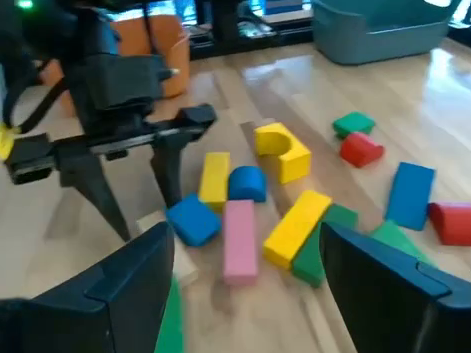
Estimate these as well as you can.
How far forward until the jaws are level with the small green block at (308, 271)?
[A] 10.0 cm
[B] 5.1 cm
A
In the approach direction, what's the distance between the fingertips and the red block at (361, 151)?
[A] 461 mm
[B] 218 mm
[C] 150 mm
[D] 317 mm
B
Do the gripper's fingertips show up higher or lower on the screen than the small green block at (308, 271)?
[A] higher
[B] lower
A
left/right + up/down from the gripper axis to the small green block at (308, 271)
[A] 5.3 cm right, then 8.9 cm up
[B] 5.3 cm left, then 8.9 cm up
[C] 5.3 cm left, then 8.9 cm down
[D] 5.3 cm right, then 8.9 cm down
D
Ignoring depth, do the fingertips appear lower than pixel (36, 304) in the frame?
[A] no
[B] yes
A
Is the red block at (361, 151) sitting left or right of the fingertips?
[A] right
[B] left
A
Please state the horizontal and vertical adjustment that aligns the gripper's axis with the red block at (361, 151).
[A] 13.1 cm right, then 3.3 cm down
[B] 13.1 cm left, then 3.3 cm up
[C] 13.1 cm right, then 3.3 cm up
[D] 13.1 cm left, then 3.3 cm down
A
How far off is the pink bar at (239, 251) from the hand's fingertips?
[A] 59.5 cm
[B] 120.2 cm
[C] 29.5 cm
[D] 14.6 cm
D
